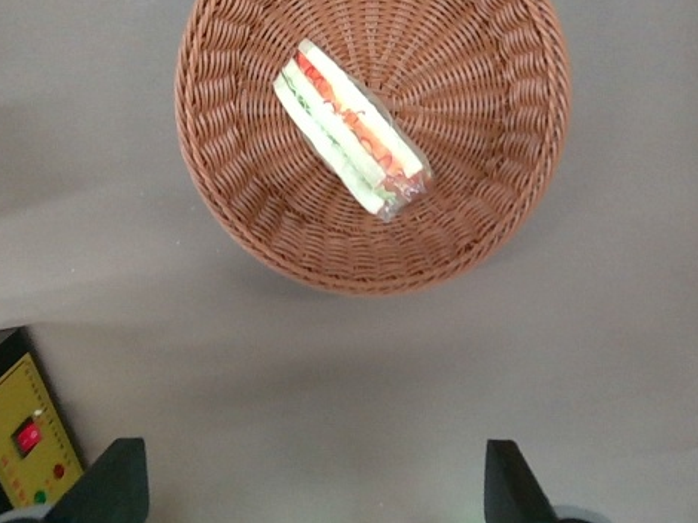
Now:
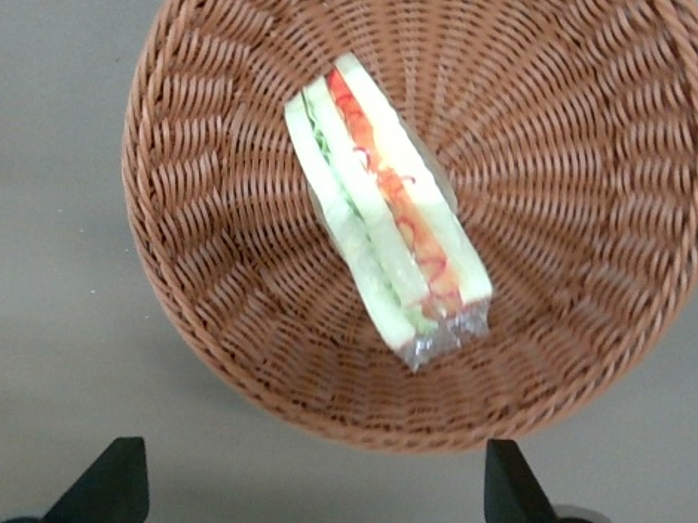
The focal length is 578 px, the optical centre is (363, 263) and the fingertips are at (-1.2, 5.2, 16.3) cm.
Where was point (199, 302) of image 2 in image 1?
[253, 226]
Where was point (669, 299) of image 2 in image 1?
[552, 146]
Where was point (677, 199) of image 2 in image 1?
[542, 79]
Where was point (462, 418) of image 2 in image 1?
[441, 259]
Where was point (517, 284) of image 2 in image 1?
[459, 162]
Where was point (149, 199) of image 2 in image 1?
[204, 168]
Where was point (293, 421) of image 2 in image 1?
[332, 288]
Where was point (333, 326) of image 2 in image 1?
[343, 222]
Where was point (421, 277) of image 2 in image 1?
[380, 169]
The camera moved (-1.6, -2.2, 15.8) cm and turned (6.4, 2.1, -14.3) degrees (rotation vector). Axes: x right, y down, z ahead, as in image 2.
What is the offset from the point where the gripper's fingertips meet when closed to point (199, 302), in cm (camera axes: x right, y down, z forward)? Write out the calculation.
In image 1: (253, 226)
Lens distortion: small
Corrected for the turn = (253, 226) rotated by (-6.4, -2.1, 14.3) degrees = (236, 261)
Disparity in y = 261 - 302 = -41 px
Pixels from centre = 261 - 263 = -2 px
Depth = (focal length · move down - pixels from centre · move ahead) / disparity = (578 · (-2.2) - (-2) · 15.8) / (-41) = (-1271.6 - (-31.6)) / (-41) = -1240 / (-41) = 30.2 cm
Right of the camera = (x - centre x) · depth / focal length = (199 - 363) · 30.2 / 578 = -8.6 cm
Down from the camera = (y - centre y) · depth / focal length = (302 - 263) · 30.2 / 578 = 2.0 cm
Offset = (right, down, depth) - fingertips = (-8.6, 2.0, 30.2) - (-1.2, 5.2, 16.3) = (-7.4, -3.2, 13.9) cm
Between the fingers? no
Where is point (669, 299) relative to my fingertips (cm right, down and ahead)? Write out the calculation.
In image 1: (552, 146)
Lens distortion: small
Corrected for the turn = (552, 146) rotated by (-6.4, -2.1, 14.3) degrees = (541, 259)
Disparity in x = 541 - 669 = -128 px
Pixels from centre = 541 - 363 = 178 px
Depth = (focal length · move right - pixels from centre · move ahead) / disparity = (578 · (-1.6) - 178 · 15.8) / (-128) = (-924.8 - 2812.4) / (-128) = -3737.2 / (-128) = 29.2 cm
Right of the camera = (x - centre x) · depth / focal length = (669 - 363) · 29.2 / 578 = 15.5 cm
Down from the camera = (y - centre y) · depth / focal length = (299 - 263) · 29.2 / 578 = 1.8 cm
Offset = (right, down, depth) - fingertips = (15.5, 1.8, 29.2) - (-1.2, 5.2, 16.3) = (16.7, -3.4, 12.9) cm
Between the fingers? no
